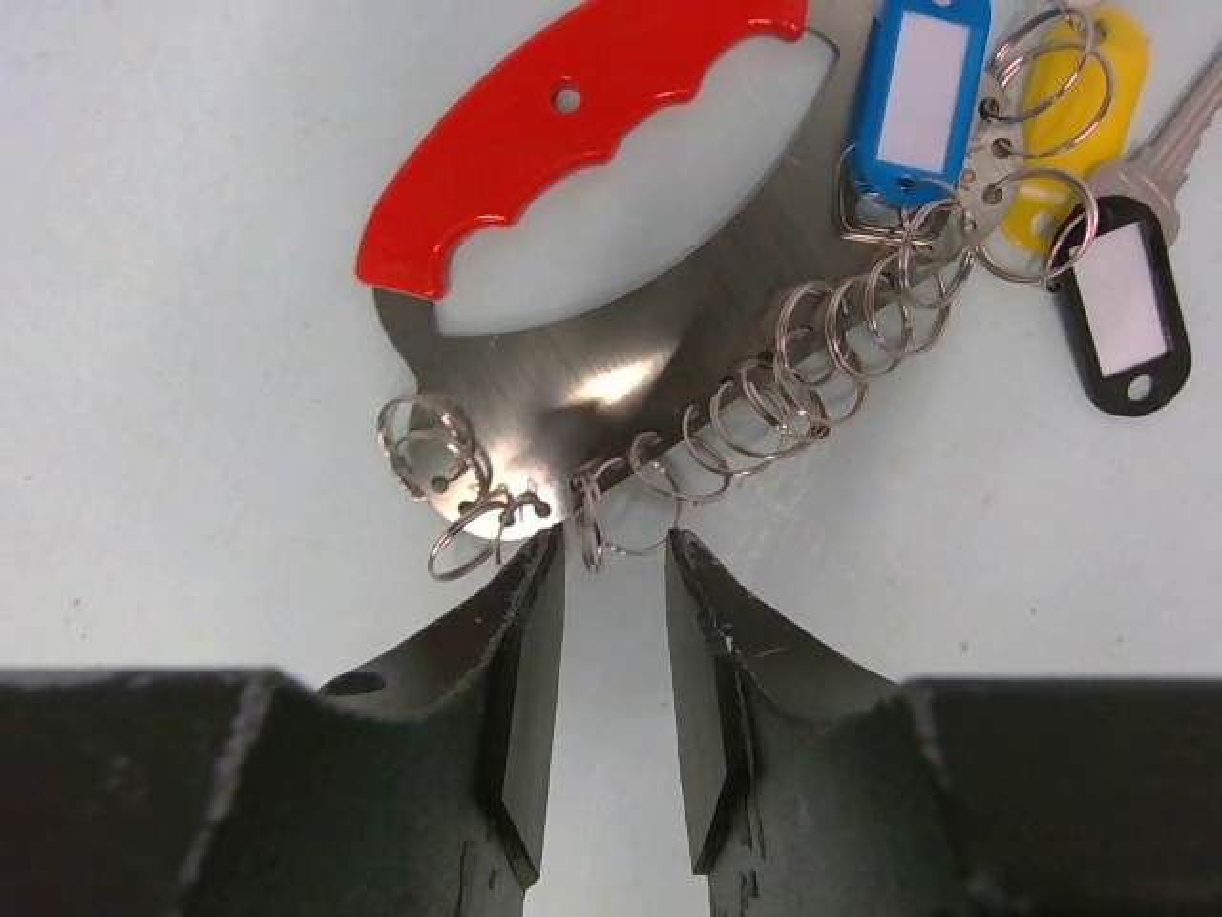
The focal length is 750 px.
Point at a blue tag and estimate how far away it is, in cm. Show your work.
Pixel: (927, 42)
Edges: (862, 89), (975, 108)
Span in pixels = sqrt((975 - 862)^2 + (108 - 89)^2) = 115 px
Real span: about 2.4 cm
Distance from the camera = focal length * real span / span in pixels = 750 * 2.4 / 115 = 15.7 cm
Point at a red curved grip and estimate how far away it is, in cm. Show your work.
Pixel: (634, 56)
Edges: (518, 50), (600, 163)
Span in pixels = sqrt((600 - 518)^2 + (163 - 50)^2) = 140 px
Real span: about 3.0 cm
Distance from the camera = focal length * real span / span in pixels = 750 * 3.0 / 140 = 16.1 cm
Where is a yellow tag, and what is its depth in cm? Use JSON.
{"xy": [1045, 201], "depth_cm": 16.1}
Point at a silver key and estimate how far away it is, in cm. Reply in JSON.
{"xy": [1152, 176], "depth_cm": 16.0}
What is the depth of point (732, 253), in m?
0.167
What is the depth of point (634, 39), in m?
0.159
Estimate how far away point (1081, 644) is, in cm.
17.3
